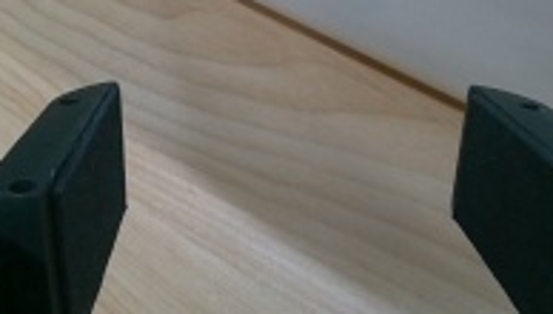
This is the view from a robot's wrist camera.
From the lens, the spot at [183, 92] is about 23.8 centimetres away.
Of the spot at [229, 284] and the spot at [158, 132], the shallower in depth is the spot at [229, 284].
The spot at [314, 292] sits 19.5 centimetres from the camera.
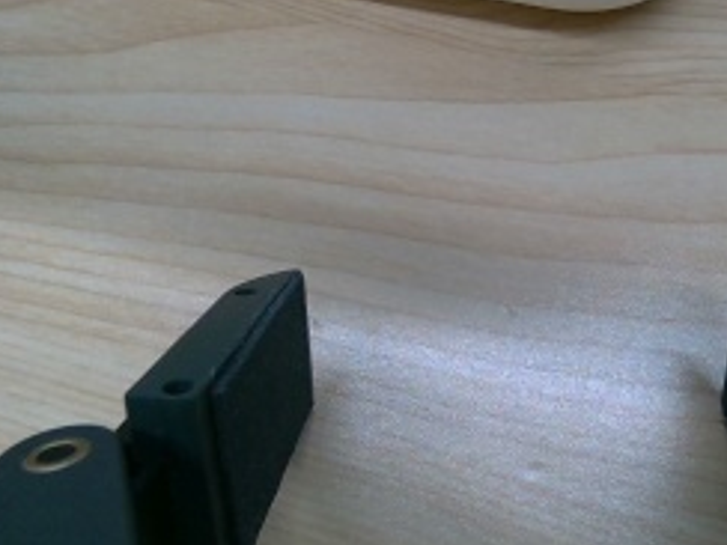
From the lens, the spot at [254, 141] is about 13.6 centimetres away.
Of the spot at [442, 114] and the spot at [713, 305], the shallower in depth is the spot at [713, 305].
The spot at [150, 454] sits 6.8 centimetres from the camera.
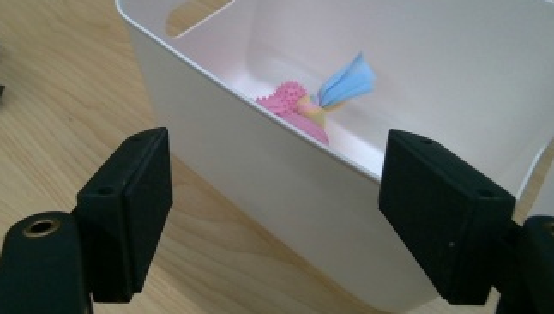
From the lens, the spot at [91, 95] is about 36.1 centimetres away.
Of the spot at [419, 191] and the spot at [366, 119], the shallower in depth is the spot at [419, 191].
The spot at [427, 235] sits 8.8 centimetres from the camera.
